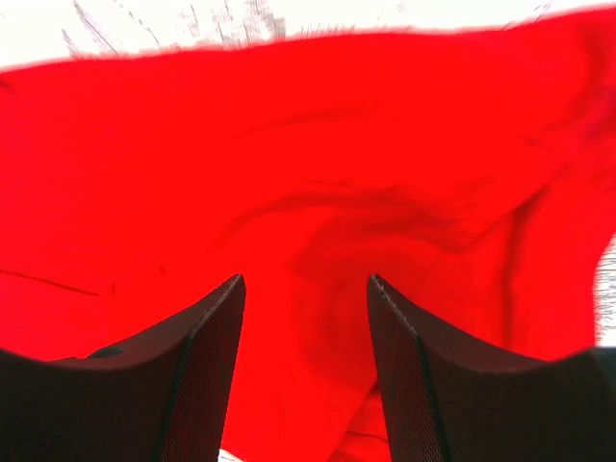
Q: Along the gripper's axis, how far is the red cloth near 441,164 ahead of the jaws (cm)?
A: 5.3 centimeters
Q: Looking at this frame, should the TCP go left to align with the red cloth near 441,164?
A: nope
